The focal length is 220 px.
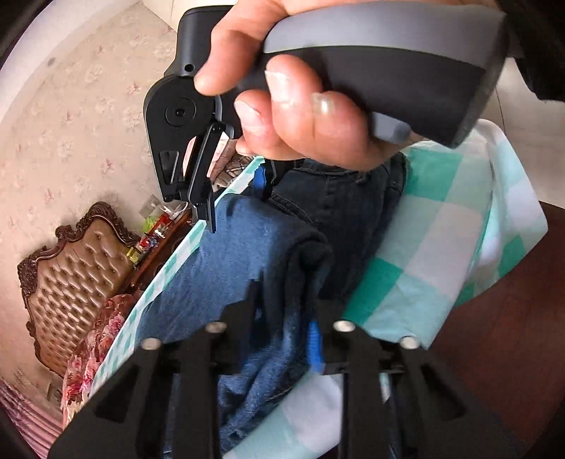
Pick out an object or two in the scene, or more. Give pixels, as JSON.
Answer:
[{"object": "pants", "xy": [247, 254]}]

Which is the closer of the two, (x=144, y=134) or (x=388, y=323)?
(x=388, y=323)

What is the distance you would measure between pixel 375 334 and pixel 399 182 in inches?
4.54

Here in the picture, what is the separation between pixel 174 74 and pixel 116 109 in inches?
69.90

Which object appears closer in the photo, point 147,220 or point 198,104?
point 198,104

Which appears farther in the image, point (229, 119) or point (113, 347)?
point (113, 347)

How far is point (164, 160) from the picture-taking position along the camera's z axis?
5.34 inches

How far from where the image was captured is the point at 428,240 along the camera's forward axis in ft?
0.373

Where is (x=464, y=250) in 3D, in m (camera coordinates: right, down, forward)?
(0.108, 0.011, 0.096)

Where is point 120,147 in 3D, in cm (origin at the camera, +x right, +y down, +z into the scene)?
(-120.5, -63.0, 120.5)

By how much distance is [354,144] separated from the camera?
0.064 metres

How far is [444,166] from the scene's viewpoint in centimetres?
13.4

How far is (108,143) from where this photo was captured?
114.8 centimetres

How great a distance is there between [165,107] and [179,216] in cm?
123.5

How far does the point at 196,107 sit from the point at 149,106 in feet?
0.097

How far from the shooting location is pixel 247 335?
0.235ft

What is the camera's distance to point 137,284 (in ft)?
3.477

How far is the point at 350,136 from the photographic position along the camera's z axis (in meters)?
0.061
